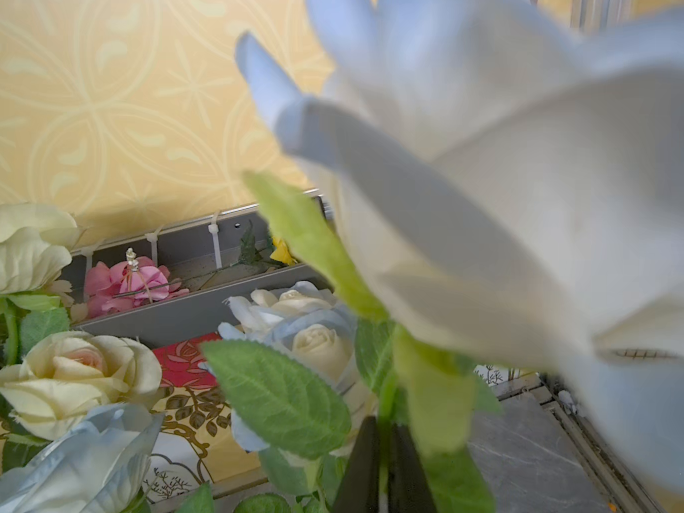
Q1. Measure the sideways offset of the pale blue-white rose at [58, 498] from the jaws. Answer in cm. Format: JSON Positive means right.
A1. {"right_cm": -15}

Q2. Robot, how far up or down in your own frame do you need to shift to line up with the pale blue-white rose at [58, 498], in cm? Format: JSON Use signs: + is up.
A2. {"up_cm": -9}

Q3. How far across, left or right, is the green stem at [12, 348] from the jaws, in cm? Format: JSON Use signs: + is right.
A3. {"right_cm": -24}

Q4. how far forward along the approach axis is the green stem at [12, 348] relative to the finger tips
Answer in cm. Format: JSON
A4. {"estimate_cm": 10}

